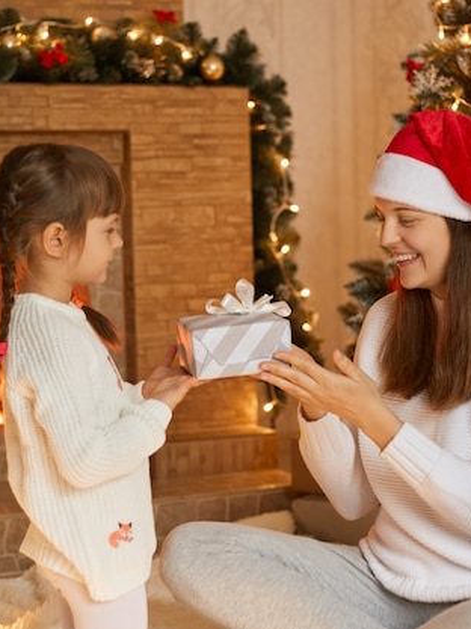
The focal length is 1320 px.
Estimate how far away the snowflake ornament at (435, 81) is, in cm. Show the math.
Endpoints: (414, 79), (453, 79)
True size: about 10.8 cm
Apparent size = 453 - 414 = 39 px
Distance from the camera = focal length * true size / apparent size = 1320 * 10.8 / 39 = 365.5 cm
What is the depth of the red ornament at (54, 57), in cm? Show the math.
Endpoints: (39, 63), (66, 51)
True size: about 8.6 cm
Apparent size = sqrt((66 - 39)^2 + (63 - 51)^2) = 30 px
Distance from the camera = focal length * true size / apparent size = 1320 * 8.6 / 30 = 378.4 cm
